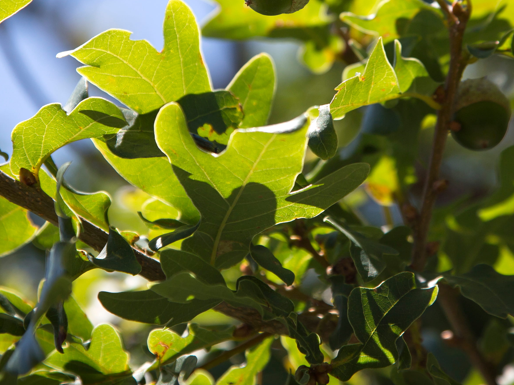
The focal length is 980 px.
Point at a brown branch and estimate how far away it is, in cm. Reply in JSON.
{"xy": [440, 139], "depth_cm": 24.5}
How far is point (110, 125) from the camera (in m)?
0.225
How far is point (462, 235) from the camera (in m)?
0.272
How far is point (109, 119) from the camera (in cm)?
22.4
